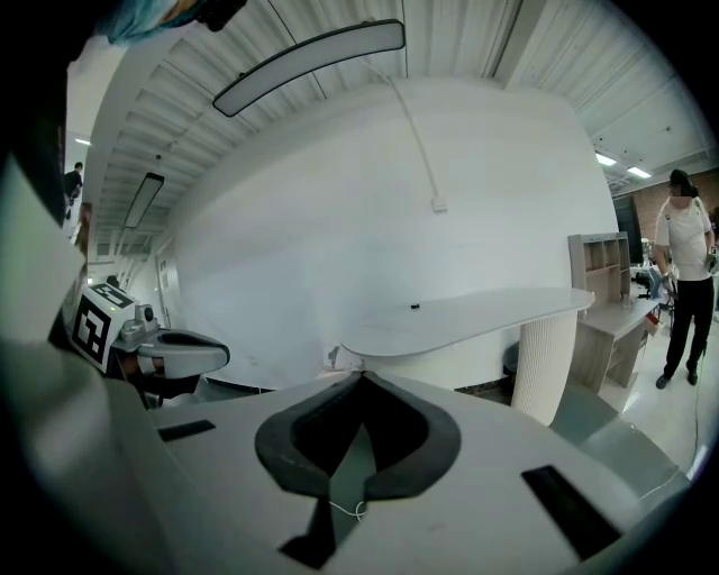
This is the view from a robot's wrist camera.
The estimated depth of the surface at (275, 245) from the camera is 1.22m.
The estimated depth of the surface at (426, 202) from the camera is 0.94m.
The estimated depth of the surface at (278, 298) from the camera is 1.25m.
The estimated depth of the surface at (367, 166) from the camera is 1.00m.
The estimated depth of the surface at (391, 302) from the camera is 1.05m.
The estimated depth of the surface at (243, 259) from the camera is 1.32m.
